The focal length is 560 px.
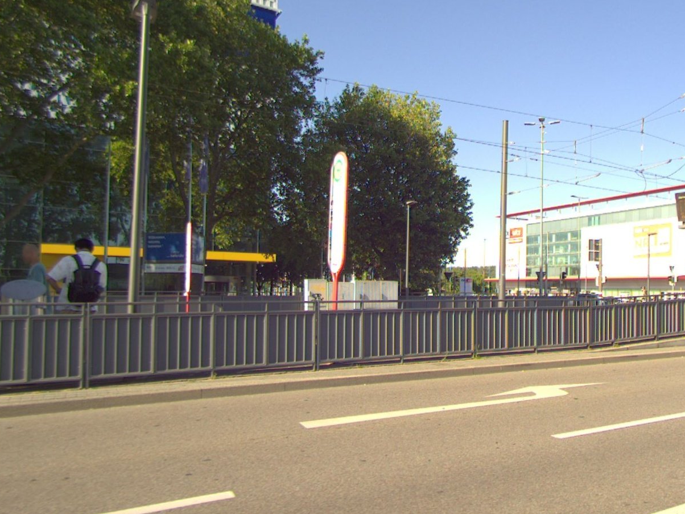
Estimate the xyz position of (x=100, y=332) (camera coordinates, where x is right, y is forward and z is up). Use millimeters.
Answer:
(-2803, 6979, -856)

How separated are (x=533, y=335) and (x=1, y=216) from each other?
25765mm

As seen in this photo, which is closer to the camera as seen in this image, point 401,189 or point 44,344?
point 44,344

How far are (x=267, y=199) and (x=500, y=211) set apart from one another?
17086 mm

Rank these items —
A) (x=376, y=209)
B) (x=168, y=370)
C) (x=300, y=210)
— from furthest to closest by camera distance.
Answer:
(x=376, y=209), (x=300, y=210), (x=168, y=370)

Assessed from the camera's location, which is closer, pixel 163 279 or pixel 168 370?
pixel 168 370

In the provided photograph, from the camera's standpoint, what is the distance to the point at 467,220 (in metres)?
44.7

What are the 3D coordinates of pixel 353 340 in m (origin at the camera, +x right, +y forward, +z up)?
(0.17, 8.34, -1.19)

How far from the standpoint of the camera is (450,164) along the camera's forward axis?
4271 cm

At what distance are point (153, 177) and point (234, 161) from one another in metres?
4.95

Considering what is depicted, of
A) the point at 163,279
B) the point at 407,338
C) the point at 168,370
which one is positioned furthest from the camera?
the point at 163,279

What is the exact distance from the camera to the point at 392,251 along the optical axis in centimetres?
4239

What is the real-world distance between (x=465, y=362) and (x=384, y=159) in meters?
34.1

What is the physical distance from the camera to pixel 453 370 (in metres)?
8.29

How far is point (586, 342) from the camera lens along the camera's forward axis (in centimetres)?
1072

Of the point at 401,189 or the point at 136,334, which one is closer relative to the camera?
the point at 136,334

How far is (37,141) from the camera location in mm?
31087

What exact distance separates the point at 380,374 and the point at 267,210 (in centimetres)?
3005

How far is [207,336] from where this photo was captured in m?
7.46

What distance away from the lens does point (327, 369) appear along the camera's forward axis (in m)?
8.03

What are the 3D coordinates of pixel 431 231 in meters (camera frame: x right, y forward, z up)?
(6.55, 40.47, 1.79)

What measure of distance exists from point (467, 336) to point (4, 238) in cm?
5045

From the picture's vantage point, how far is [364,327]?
27.5 feet
